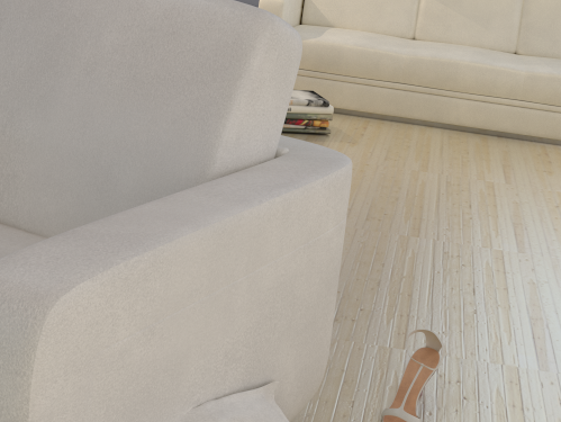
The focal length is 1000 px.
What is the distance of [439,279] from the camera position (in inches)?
117

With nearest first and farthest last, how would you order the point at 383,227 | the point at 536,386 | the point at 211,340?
the point at 211,340 → the point at 536,386 → the point at 383,227

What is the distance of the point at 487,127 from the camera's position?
197 inches

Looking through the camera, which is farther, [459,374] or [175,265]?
[459,374]

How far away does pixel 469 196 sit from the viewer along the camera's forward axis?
3888mm

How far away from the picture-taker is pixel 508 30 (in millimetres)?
5394

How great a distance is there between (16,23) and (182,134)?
1.48 feet

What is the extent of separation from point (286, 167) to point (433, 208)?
1.98 m

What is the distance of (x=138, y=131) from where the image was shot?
69.9 inches

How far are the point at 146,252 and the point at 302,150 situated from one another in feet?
2.10

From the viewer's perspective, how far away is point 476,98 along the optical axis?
497 cm

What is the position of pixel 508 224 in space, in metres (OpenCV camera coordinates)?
(0.83, 0.05, 3.58)

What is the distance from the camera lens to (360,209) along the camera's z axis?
3567mm

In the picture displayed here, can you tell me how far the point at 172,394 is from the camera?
1.47 metres

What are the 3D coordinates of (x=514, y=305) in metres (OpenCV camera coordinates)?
(0.67, 0.27, 2.83)

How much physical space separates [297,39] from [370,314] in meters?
1.04

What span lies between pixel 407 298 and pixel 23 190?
127 centimetres

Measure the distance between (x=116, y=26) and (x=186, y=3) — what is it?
14 cm

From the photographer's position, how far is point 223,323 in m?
1.55

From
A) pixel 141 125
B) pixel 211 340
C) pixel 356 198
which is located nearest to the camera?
pixel 211 340

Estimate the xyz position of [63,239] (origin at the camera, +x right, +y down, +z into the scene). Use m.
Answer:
(-0.28, 0.03, 1.34)

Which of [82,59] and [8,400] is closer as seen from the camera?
[8,400]

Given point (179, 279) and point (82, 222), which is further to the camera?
point (82, 222)
